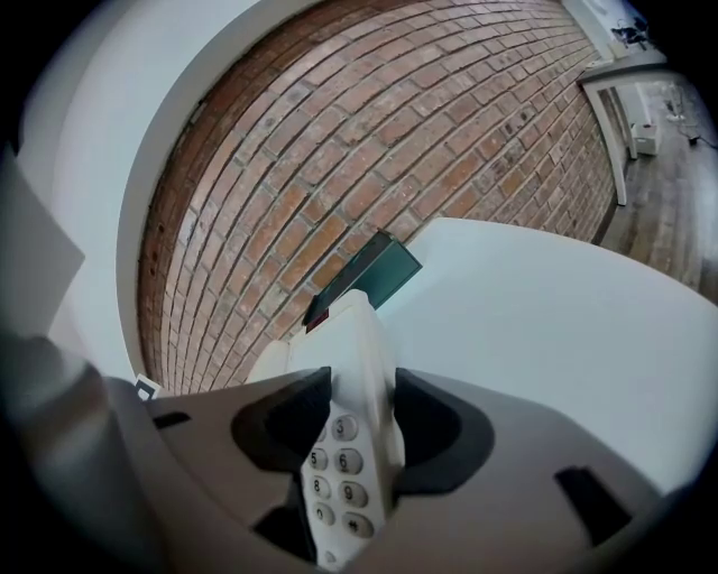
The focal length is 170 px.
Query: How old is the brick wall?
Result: The photo can't show how old the wall is.
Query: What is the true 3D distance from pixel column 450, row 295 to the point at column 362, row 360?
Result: about 6.1 inches
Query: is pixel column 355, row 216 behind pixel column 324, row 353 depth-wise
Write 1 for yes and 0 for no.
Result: 1
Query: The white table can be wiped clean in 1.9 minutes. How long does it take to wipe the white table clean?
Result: It takes 1.9 minutes.
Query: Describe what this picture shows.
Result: A gripper holds a white handset with a number keypad over a white table, with a dark green box-like object and a curved-looking brick wall beyond it.
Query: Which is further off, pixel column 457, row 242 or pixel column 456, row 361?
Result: pixel column 457, row 242
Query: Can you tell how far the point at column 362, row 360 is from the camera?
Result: about 3.9 inches
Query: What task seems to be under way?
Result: Picking up or placing a handset.
